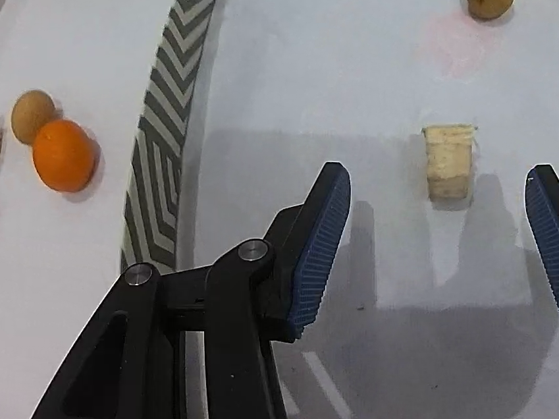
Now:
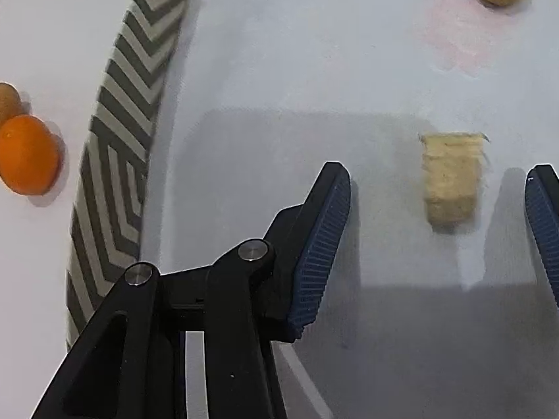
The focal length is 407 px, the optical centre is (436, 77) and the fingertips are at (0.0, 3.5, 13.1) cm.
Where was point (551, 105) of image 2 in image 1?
[535, 104]
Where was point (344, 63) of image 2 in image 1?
[353, 72]
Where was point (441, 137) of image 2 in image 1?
[440, 128]
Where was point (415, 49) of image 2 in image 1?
[414, 58]
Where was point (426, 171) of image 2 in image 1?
[428, 156]
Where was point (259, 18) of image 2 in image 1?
[274, 33]
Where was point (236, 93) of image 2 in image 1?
[256, 100]
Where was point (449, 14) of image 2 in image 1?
[443, 28]
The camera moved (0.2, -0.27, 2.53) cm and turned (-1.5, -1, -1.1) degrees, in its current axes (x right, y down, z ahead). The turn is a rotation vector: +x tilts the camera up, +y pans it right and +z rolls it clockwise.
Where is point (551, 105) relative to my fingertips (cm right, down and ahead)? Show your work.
Same point in image 1: (535, 104)
Lens distortion: too large to triangulate
Estimated depth ≈ 15.1 cm
Right of the camera = (x - centre x) * depth / focal length = (551 - 436) * 15.1 / 407 = 4.3 cm
Down from the camera = (y - centre y) * depth / focal length = (105 - 77) * 15.1 / 407 = 1.0 cm
Offset = (right, down, depth) - fingertips = (4.3, 1.0, 15.1) - (0.0, 3.5, 13.1) = (4.3, -2.5, 2.0) cm
Between the fingers? no
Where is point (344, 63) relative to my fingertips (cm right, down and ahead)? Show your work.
Same point in image 1: (353, 72)
Lens distortion: small
Corrected for the turn = (353, 72) rotated by (1.5, 1, 1.1) degrees = (361, 60)
Disparity in x = 361 - 344 = 17 px
Pixels from centre = 361 - 436 = -75 px
Depth = (focal length * move right - pixels from centre * move ahead) / disparity = (407 * 0.2 - (-75) * 2.53) / 17 = (81.4 - (-189.75)) / 17 = 271.15 / 17 = 15.9 cm
Right of the camera = (x - centre x) * depth / focal length = (344 - 436) * 15.9 / 407 = -3.6 cm
Down from the camera = (y - centre y) * depth / focal length = (63 - 77) * 15.9 / 407 = -0.5 cm
Offset = (right, down, depth) - fingertips = (-3.6, -0.5, 15.9) - (0.0, 3.5, 13.1) = (-3.6, -4.0, 2.8) cm
Between the fingers? no
